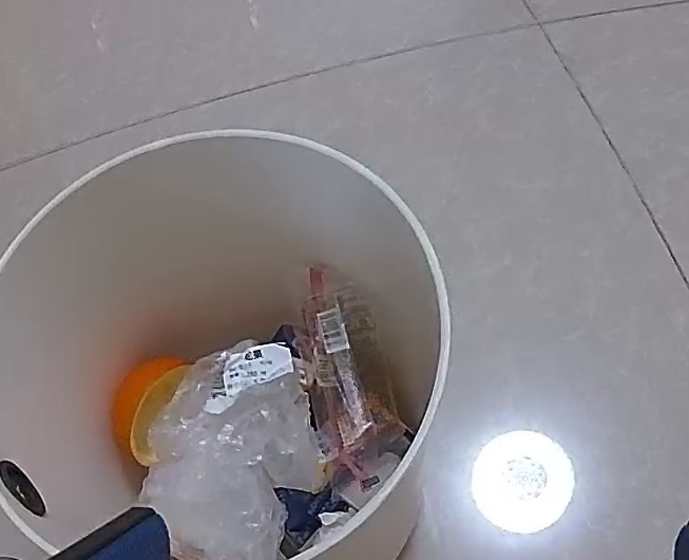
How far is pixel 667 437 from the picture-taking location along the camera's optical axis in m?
0.557

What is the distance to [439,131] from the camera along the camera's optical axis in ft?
2.398

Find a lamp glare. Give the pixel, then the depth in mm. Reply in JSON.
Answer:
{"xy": [520, 481], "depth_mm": 553}

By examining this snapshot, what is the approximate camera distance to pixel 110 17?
88.4 cm

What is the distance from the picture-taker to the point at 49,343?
1.514 feet

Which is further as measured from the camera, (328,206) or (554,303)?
(554,303)

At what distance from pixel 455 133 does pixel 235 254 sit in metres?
0.310

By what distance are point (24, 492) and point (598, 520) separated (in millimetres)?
381

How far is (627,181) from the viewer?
0.682 m

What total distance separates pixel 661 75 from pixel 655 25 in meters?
0.078

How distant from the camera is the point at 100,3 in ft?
2.962

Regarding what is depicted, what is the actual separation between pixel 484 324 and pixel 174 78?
42.1 centimetres

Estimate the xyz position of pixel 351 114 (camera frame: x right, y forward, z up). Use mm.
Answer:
(5, 754, 156)

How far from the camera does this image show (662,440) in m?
0.556

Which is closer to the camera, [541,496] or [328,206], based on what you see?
[328,206]

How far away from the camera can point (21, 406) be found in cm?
42.9

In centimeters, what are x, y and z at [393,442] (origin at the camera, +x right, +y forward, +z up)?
(2.8, 47.1, -9.5)

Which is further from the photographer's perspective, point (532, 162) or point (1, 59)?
point (1, 59)
